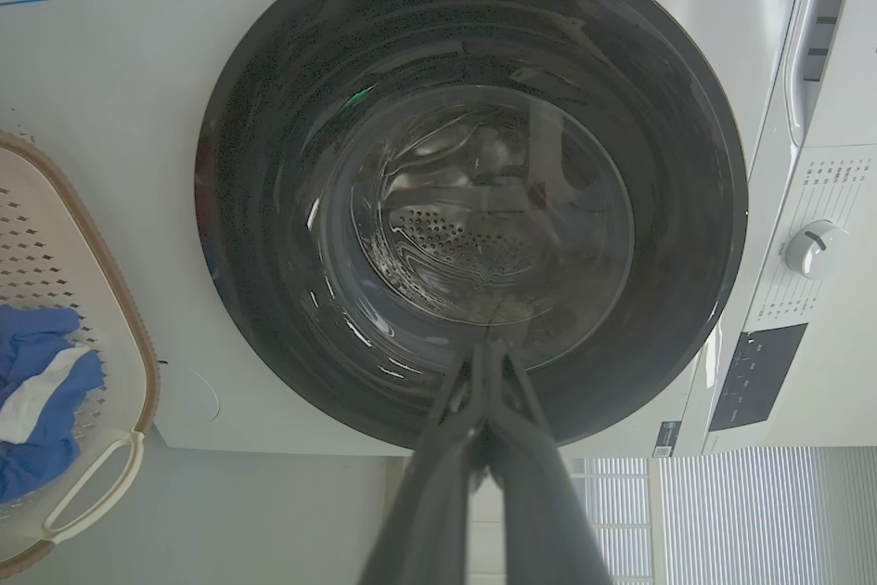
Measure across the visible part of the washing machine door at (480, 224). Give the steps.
True size ~ 49.4 cm
Edge pixels: (199, 224), (745, 224)
Size in pixels = 745 - 199 = 546 px
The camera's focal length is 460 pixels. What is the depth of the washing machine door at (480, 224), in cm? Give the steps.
Depth = focal length * true size / size in pixels = 460 * 49.4 / 546 = 41.6 cm
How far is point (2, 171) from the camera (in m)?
0.339
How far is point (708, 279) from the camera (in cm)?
43.0
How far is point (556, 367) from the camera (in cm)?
51.5
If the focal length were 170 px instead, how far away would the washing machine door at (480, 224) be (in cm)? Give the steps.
Depth = focal length * true size / size in pixels = 170 * 49.4 / 546 = 15.4 cm
